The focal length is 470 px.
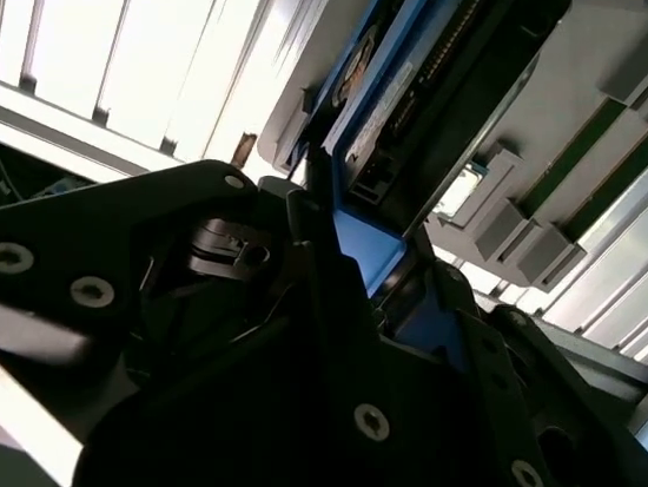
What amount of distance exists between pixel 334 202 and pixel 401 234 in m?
0.02

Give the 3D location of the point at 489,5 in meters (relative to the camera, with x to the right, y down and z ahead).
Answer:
(0.040, -0.057, 0.109)

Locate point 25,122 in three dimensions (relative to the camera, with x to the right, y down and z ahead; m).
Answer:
(-0.169, -0.069, 0.260)

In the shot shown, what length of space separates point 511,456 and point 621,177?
257mm

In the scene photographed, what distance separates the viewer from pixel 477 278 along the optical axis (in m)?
0.32

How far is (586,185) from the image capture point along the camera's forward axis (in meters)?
0.28

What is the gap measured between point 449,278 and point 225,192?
0.201 feet

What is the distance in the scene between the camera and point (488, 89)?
0.375ft

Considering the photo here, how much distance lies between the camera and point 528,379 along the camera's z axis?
10.5 cm

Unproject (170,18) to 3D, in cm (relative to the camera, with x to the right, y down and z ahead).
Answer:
(-7.8, -11.5, 23.3)

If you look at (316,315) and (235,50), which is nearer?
(316,315)

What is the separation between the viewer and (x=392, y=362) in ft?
0.28

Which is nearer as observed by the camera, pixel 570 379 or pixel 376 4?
pixel 570 379

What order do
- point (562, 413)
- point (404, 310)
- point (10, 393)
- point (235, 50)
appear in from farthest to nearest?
point (235, 50), point (404, 310), point (562, 413), point (10, 393)

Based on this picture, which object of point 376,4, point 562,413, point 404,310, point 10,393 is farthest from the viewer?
point 376,4

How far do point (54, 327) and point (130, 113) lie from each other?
0.23 meters

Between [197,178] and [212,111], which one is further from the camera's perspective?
[212,111]

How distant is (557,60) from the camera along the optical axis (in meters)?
0.24

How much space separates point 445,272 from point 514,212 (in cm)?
16.8

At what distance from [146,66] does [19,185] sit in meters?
1.13

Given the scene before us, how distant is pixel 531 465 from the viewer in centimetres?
7.1

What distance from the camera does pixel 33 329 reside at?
6.1 centimetres

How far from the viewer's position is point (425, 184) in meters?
0.12
